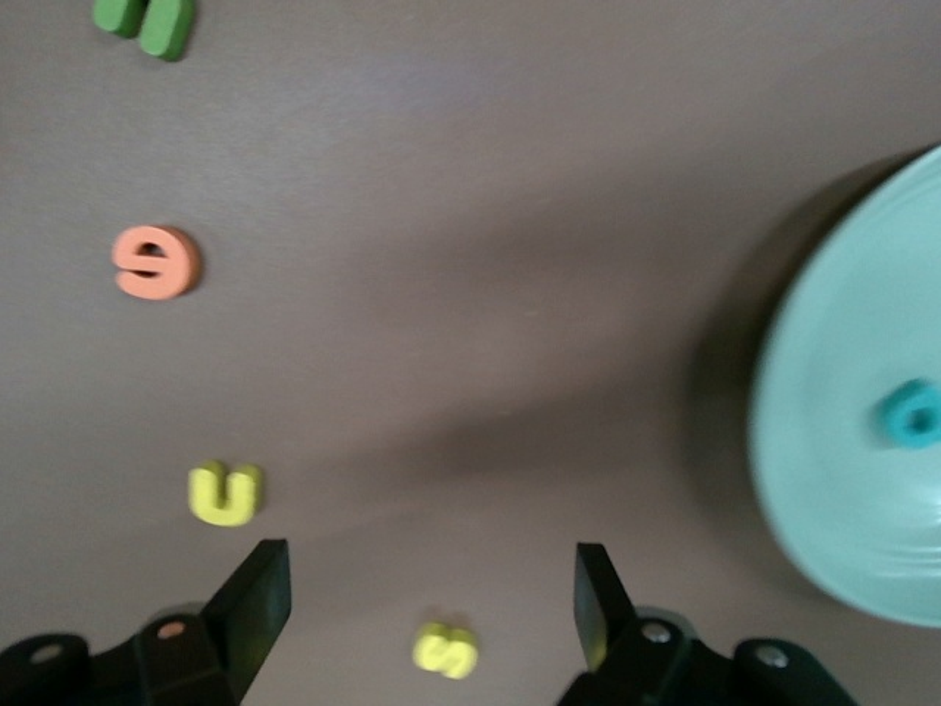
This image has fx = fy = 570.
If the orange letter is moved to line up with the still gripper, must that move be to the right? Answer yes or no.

Yes.

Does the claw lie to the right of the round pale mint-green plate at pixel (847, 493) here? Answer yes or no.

No.

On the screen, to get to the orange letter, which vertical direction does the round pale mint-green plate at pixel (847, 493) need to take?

Up.

